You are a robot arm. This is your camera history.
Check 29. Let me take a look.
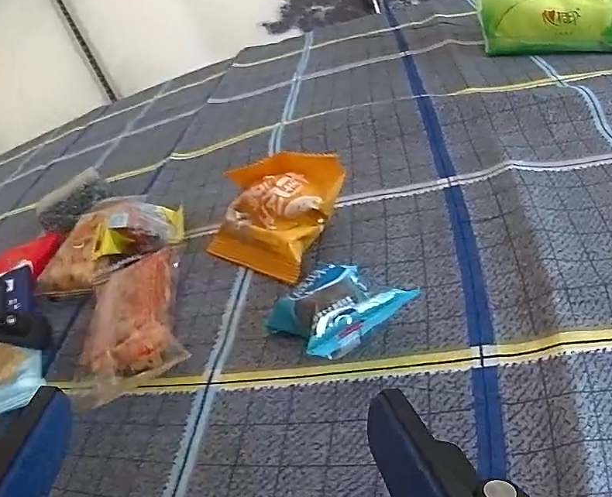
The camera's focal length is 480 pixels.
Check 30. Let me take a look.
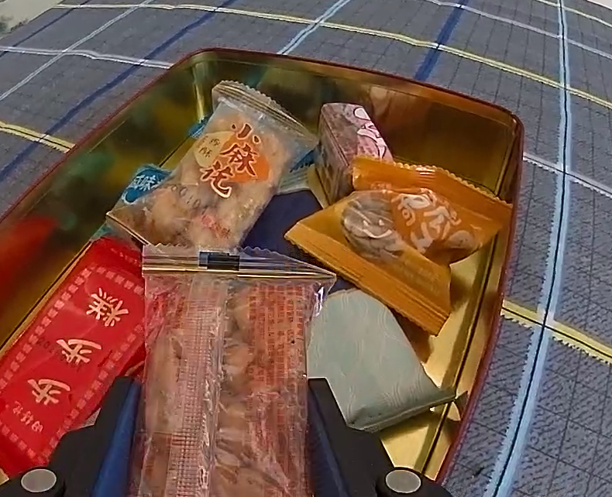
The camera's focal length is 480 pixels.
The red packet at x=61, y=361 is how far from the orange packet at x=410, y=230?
approximately 0.14 m
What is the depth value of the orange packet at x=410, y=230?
approximately 0.17 m
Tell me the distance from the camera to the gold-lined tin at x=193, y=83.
approximately 0.25 m
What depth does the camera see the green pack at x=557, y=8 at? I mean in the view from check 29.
approximately 0.29 m
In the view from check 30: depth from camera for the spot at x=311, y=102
approximately 0.24 m
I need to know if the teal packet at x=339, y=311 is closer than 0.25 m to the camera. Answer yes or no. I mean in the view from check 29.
yes
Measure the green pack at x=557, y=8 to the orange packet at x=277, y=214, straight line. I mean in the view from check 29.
approximately 0.28 m
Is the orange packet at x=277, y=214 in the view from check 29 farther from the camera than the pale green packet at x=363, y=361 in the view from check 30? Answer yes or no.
yes
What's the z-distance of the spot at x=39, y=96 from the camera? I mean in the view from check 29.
approximately 0.80 m
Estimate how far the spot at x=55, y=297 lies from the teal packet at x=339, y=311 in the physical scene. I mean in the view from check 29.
approximately 0.20 m
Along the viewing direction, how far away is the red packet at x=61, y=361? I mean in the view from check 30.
approximately 0.16 m
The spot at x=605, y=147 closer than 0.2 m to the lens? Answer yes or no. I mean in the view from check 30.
no
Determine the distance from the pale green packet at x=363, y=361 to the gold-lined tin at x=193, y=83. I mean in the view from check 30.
approximately 0.18 m
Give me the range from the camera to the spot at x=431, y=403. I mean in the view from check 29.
approximately 0.15 m
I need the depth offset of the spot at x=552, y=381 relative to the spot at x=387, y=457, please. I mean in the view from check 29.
approximately 0.04 m
